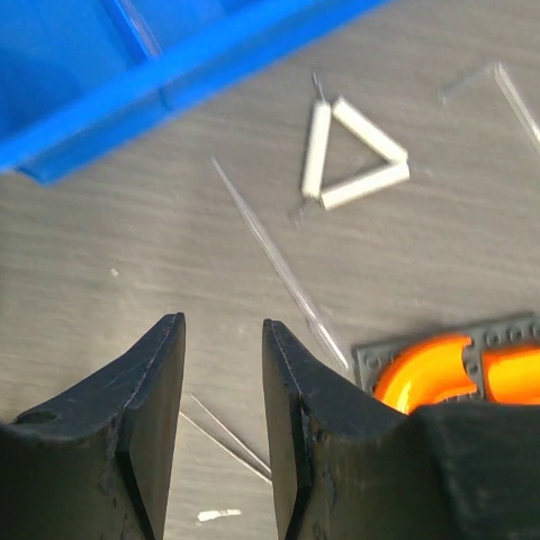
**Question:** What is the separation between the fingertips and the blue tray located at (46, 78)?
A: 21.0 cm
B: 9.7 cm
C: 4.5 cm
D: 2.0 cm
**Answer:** A

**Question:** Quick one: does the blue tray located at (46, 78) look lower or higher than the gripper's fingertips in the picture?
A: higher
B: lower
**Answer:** A

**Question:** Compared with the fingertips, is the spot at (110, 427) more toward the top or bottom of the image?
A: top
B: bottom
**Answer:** B

